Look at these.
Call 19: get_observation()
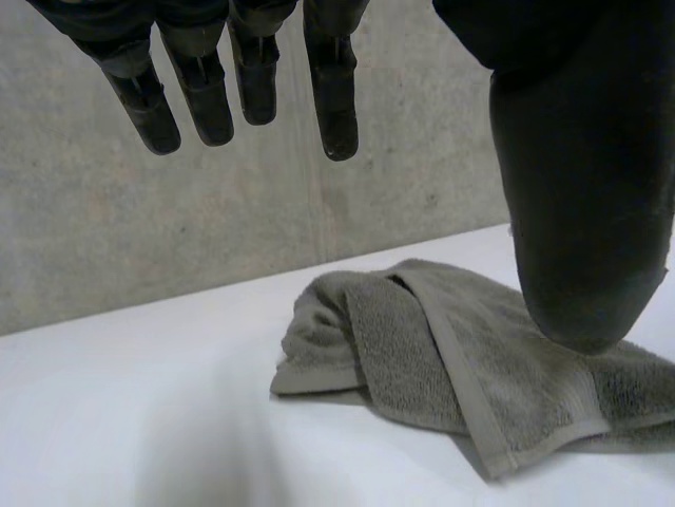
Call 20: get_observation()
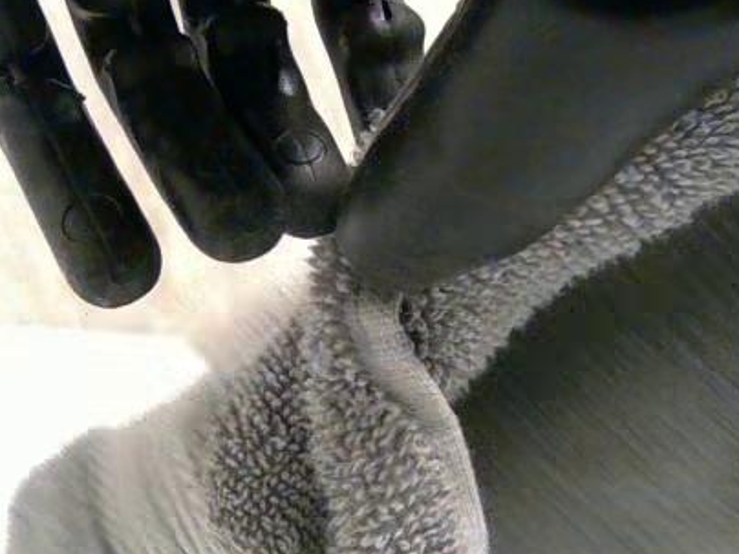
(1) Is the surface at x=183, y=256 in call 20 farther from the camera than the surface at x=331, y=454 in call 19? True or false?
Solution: True
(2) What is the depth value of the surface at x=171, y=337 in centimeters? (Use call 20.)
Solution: 65 centimetres
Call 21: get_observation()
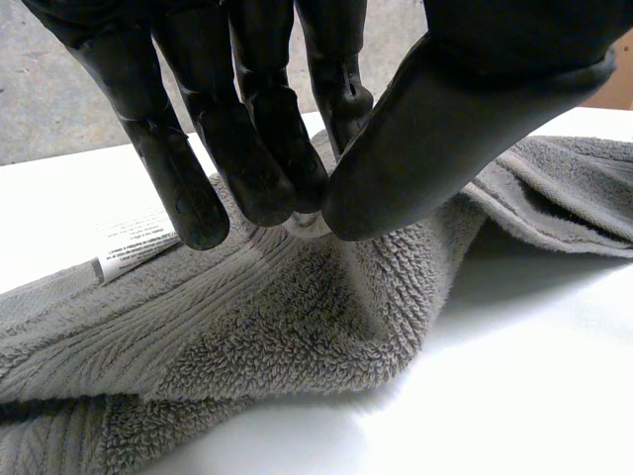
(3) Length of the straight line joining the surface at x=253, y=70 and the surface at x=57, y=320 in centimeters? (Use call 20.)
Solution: 54 centimetres
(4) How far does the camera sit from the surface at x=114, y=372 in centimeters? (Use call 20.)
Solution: 56 centimetres
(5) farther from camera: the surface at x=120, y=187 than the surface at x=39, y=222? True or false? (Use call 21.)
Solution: True
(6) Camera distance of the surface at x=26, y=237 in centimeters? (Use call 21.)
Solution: 33 centimetres
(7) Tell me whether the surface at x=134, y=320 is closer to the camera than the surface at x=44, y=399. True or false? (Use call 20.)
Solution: False
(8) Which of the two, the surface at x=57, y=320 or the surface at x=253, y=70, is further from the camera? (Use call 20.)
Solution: The surface at x=57, y=320
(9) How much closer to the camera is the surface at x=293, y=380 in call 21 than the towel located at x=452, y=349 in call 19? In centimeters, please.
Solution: 17 centimetres
